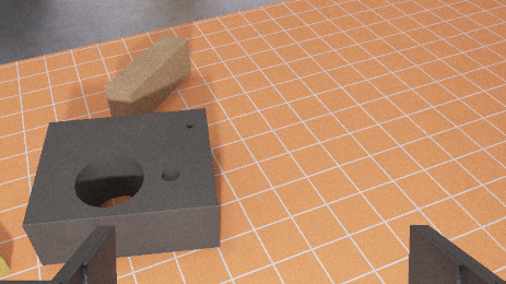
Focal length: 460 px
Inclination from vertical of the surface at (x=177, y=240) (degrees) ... 0
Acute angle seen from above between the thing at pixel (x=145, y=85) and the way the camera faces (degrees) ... 24
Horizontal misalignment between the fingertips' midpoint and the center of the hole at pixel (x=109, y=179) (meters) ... 0.20
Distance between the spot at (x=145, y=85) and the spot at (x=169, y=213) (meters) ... 0.17
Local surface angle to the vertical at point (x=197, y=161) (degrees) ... 90
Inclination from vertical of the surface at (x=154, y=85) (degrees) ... 0
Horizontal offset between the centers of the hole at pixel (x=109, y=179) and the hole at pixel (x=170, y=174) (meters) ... 0.05
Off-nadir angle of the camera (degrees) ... 46
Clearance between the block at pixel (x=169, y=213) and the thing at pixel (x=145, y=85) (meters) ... 0.04
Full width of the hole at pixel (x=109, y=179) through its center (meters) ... 0.05
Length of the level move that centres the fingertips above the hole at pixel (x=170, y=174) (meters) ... 0.18
